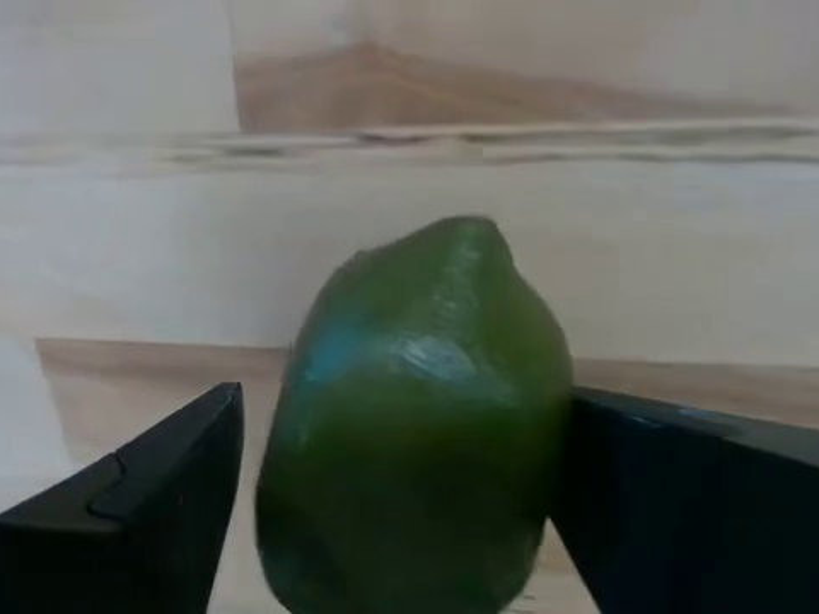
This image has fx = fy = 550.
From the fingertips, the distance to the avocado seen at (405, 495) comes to 2.6 cm.
